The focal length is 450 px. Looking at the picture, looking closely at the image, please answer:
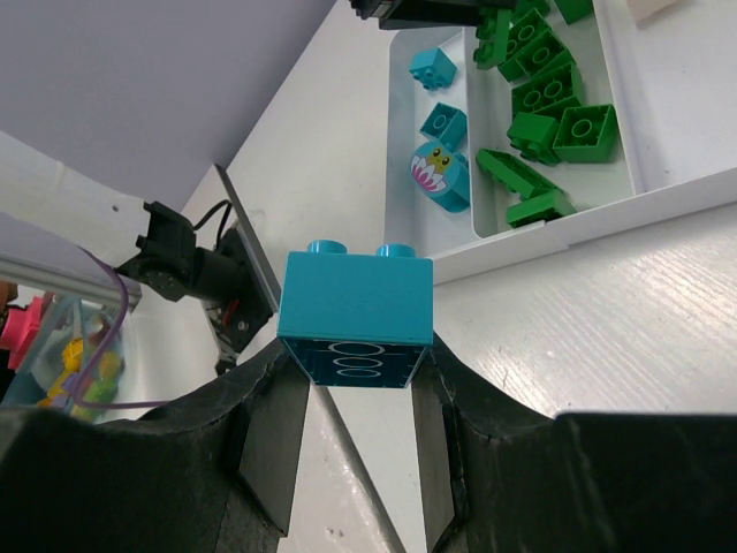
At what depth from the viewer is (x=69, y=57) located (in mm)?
618

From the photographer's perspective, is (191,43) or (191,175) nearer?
(191,43)

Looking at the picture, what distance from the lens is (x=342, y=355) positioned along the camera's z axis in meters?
0.106

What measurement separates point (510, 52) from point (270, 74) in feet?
1.628

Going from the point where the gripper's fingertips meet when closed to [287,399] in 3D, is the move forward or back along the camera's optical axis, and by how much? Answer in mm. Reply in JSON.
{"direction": "back", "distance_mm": 43}

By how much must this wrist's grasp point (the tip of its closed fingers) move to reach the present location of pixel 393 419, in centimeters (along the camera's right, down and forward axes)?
(1.8, 9.9, 21.4)

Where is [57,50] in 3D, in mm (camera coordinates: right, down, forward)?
(-435, -304, 608)

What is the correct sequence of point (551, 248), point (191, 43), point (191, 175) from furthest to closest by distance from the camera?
point (191, 175)
point (191, 43)
point (551, 248)

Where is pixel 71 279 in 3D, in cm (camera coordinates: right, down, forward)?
(-52.6, 0.9, 77.2)

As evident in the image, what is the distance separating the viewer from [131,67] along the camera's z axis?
656 mm

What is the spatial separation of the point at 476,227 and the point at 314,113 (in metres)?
0.379

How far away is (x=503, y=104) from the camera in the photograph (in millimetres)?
379

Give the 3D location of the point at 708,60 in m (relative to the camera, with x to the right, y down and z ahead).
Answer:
(0.206, -0.133, 0.279)

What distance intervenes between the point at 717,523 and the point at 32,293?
64.90 inches

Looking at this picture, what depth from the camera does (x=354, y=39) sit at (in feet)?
1.981

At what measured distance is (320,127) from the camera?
1.933ft

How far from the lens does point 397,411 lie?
1.191 feet

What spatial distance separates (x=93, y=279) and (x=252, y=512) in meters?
0.866

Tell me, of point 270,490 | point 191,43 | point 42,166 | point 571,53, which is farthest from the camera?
point 191,43

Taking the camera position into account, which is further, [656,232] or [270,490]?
[656,232]

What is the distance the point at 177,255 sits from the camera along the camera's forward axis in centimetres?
49.4

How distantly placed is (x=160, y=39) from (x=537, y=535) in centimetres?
78.4

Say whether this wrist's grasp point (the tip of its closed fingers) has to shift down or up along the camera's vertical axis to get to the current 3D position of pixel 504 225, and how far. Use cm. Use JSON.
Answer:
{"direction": "up", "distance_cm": 5.5}

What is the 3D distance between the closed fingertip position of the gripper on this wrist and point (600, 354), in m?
0.190

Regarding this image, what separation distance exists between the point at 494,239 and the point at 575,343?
0.274 feet

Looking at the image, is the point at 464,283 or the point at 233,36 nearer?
the point at 464,283

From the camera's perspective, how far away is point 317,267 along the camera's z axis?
0.323 ft
